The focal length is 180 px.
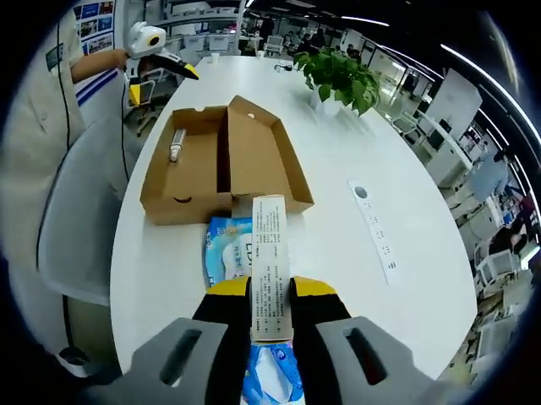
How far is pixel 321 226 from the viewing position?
36.1 cm

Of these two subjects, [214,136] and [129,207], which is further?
[214,136]

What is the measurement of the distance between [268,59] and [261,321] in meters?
1.80

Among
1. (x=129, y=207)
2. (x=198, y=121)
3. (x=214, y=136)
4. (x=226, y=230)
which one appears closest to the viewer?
(x=226, y=230)

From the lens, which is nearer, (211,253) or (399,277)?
(211,253)

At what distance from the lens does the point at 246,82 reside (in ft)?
2.55

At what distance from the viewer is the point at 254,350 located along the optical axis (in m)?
0.17

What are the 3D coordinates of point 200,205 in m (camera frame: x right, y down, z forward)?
(-0.112, 0.010, 0.266)

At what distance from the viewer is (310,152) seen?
49.8 centimetres

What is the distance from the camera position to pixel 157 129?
0.46 m

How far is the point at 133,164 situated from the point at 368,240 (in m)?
0.64

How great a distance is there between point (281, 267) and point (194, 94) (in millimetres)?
805

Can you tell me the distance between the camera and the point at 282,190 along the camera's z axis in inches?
14.24

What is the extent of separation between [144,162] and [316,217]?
17.77 inches

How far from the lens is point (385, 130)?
76.3 cm

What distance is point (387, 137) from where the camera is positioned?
714 mm

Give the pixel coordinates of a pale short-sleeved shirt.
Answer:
(34,160)

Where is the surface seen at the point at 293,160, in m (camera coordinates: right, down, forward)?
(0.051, -0.089, 0.404)
